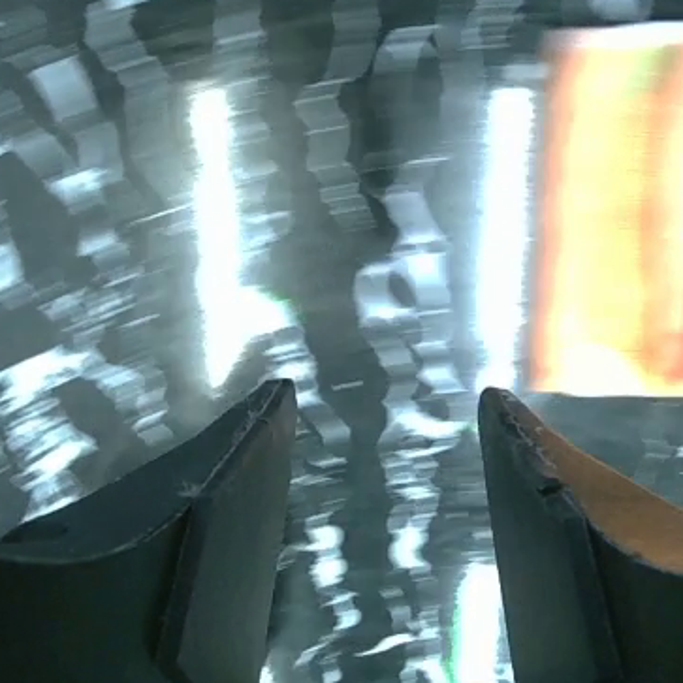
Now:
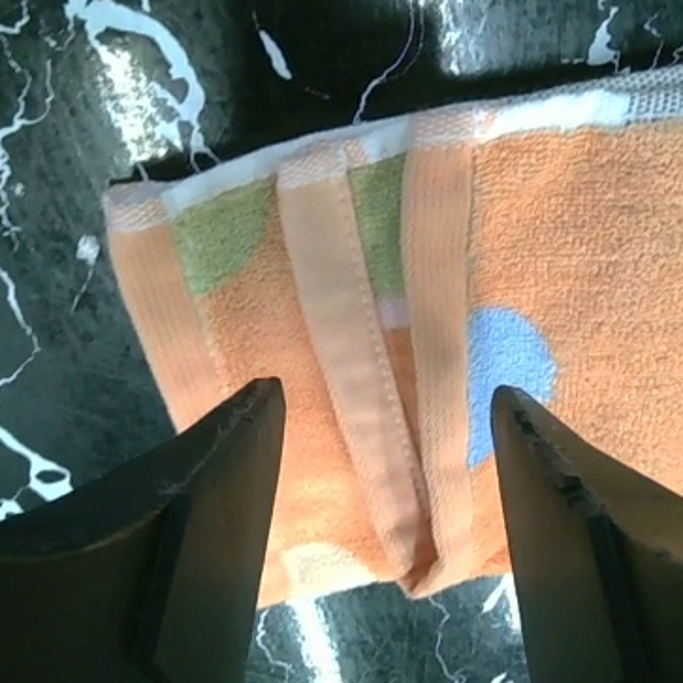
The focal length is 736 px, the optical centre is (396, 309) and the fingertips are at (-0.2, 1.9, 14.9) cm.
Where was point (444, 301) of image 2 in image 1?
out of view
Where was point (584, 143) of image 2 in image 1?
out of view
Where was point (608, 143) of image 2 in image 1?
out of view
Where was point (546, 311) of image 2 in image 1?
out of view
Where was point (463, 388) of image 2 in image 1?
out of view
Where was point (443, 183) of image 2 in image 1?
out of view
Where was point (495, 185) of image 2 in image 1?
out of view
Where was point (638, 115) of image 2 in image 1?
out of view
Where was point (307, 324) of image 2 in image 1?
[669, 156]
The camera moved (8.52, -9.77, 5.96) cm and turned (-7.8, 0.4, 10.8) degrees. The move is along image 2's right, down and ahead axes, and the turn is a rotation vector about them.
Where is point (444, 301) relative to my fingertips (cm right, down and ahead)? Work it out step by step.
Match in image 1: out of view, so can't triangulate
Estimated depth ≈ 15.5 cm
Right of the camera = (x − centre x) × depth ÷ focal length = (444 − 396) × 15.5 ÷ 736 = 1.0 cm
Down from the camera = (y − centre y) × depth ÷ focal length = (301 − 309) × 15.5 ÷ 736 = -0.2 cm
Offset = (right, down, depth) − fingertips = (1.0, -0.2, 15.5) − (-0.2, 1.9, 14.9) = (1.2, -2.1, 0.6) cm
Between the fingers? no
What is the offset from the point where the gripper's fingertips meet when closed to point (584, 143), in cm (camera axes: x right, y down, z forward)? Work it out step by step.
Match in image 1: out of view, so can't triangulate
Estimated depth ≈ 14.2 cm
Right of the camera = (x − centre x) × depth ÷ focal length = (584 − 396) × 14.2 ÷ 736 = 3.6 cm
Down from the camera = (y − centre y) × depth ÷ focal length = (143 − 309) × 14.2 ÷ 736 = -3.2 cm
Offset = (right, down, depth) − fingertips = (3.6, -3.2, 14.2) − (-0.2, 1.9, 14.9) = (3.8, -5.1, -0.7) cm
Between the fingers? no
